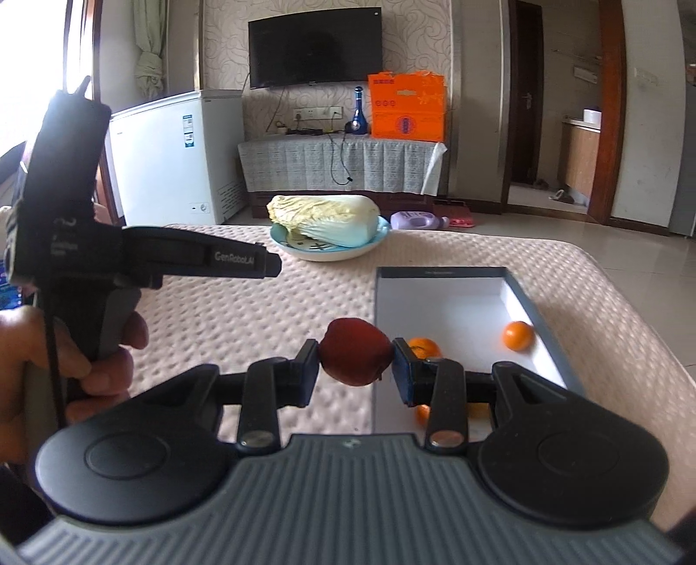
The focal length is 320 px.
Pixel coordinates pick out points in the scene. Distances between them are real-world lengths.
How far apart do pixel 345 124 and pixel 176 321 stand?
199.1 centimetres

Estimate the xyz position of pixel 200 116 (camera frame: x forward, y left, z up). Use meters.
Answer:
(1.528, 0.858, 0.848)

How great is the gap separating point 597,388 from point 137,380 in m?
0.482

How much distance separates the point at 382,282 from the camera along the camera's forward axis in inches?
15.80

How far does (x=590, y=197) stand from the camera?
2341 mm

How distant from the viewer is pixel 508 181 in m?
2.058

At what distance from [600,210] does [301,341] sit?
9.020 ft

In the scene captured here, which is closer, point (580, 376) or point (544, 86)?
point (580, 376)

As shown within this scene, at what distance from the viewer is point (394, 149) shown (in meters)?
1.681

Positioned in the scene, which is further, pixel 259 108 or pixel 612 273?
pixel 259 108

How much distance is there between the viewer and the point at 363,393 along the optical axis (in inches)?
10.87

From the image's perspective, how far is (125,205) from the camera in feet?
6.084

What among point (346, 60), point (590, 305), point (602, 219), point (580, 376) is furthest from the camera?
point (602, 219)

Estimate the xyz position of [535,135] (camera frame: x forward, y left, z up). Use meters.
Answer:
(2.845, -1.944, 1.401)

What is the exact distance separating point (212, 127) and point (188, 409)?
1.972 m

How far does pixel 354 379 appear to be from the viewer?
12.4cm

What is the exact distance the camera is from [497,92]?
5.766ft

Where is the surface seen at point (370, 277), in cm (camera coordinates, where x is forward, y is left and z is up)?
(46.1, -2.5, -1.4)

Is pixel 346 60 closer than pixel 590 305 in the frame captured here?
No

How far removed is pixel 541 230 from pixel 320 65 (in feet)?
6.110

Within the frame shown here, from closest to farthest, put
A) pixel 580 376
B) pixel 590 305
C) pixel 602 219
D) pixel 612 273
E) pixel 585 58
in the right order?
1. pixel 580 376
2. pixel 590 305
3. pixel 612 273
4. pixel 602 219
5. pixel 585 58

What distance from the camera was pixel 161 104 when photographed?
1492 millimetres

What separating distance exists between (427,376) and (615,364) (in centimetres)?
33.6
